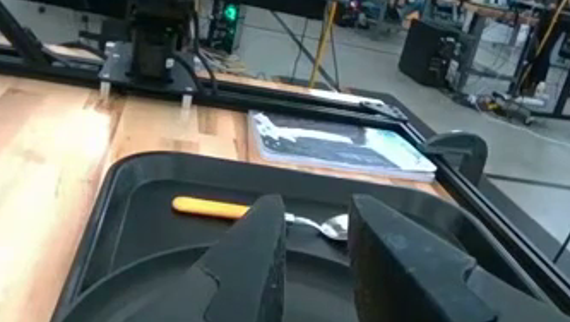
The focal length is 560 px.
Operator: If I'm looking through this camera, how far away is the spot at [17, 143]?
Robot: The depth is 534 millimeters.
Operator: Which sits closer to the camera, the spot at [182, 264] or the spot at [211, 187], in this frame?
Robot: The spot at [182, 264], I think.
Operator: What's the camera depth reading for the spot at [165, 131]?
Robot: It's about 642 millimeters away.
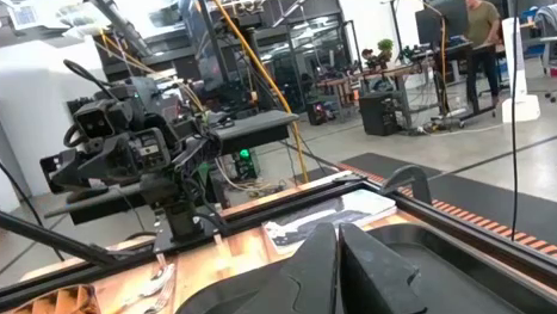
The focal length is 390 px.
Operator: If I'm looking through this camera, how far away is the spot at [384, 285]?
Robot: The depth is 66 millimeters.
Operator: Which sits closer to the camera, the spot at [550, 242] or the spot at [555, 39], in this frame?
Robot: The spot at [550, 242], I think.
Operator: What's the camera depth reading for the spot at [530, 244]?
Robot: It's about 1845 millimeters away.
